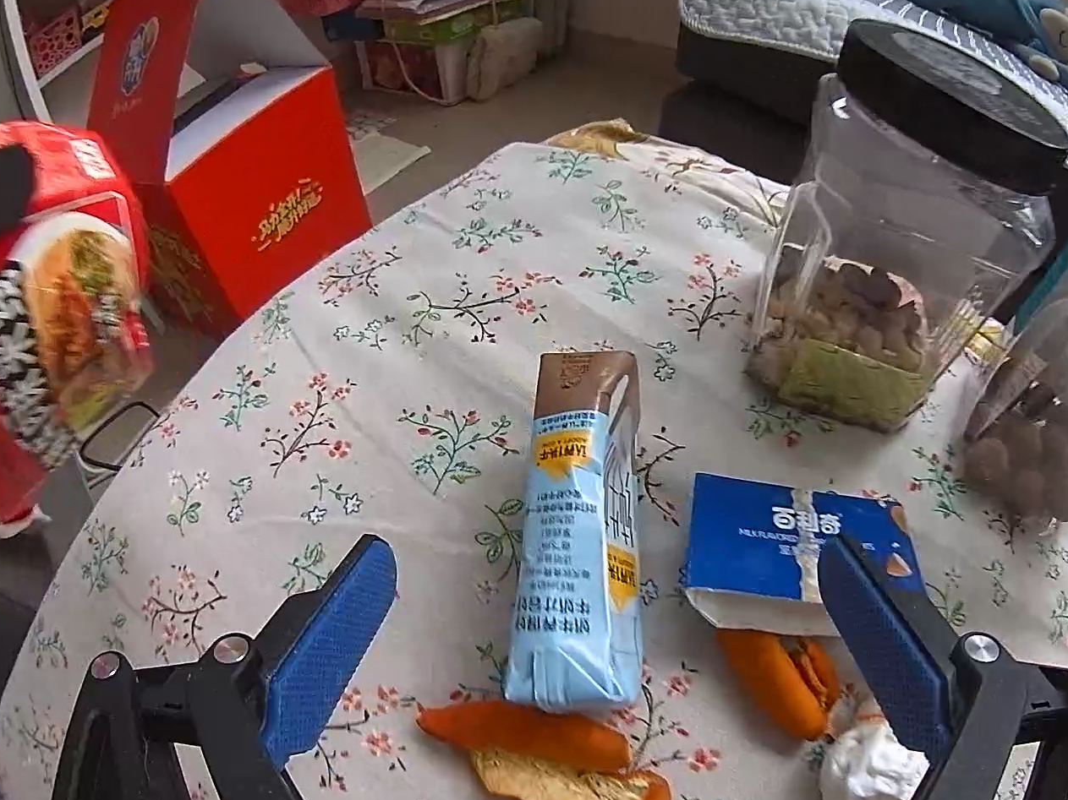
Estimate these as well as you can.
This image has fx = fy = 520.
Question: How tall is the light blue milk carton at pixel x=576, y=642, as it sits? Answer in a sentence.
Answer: In this pose, the height of the light blue milk carton at pixel x=576, y=642 is 57 mm.

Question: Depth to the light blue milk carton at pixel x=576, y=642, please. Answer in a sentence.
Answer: The distance between the lens and the light blue milk carton at pixel x=576, y=642 is 130 mm.

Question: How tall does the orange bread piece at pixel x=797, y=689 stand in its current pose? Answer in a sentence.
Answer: The orange bread piece at pixel x=797, y=689 rises 19 mm from the table.

